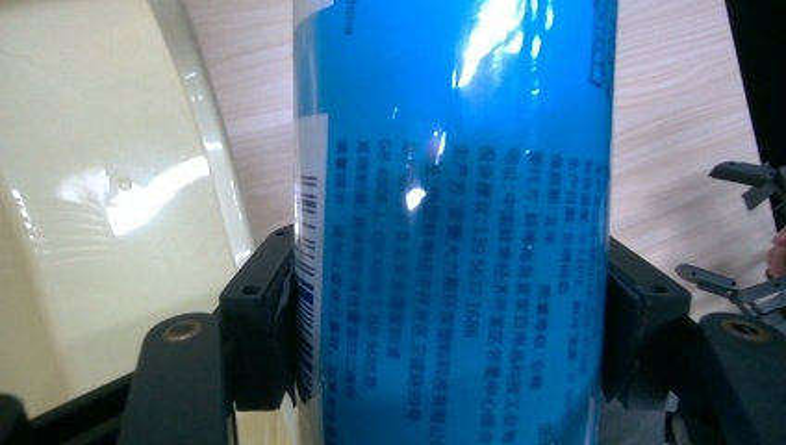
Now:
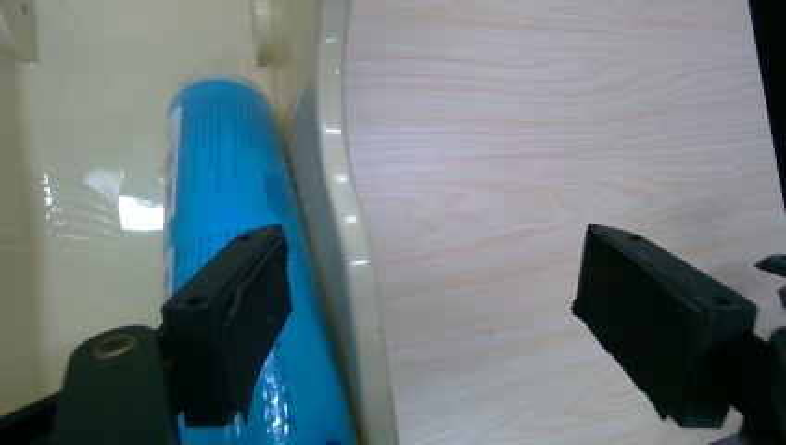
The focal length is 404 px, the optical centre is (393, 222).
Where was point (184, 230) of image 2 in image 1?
moved
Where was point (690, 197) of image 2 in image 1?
[644, 116]
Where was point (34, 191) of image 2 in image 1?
[14, 220]
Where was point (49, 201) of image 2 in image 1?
[29, 224]
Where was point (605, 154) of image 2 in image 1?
hidden
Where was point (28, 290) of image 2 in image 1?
[32, 301]
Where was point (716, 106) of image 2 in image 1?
[668, 16]
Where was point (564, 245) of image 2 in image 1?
hidden
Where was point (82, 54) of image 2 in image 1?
[23, 89]
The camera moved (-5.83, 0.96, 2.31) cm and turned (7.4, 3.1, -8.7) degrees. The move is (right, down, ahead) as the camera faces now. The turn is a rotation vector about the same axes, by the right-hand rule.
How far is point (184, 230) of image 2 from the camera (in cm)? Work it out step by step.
Same point in image 1: it moved, so can't triangulate
Depth by eye ≈ 15.7 cm
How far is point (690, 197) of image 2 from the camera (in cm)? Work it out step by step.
Same point in image 1: (644, 116)
Lens distortion: small
With the camera's turn undone = (644, 116) rotated by (-7.4, -3.1, 8.7) degrees = (619, 208)
Disparity in x = 619 - 690 = -71 px
Pixels from centre = 619 - 393 = 226 px
Depth = (focal length * move right - pixels from centre * move ahead) / disparity = (404 * (-5.83) - 226 * 2.31) / (-71) = (-2355.32 - 522.06) / (-71) = -2877.38 / (-71) = 40.5 cm
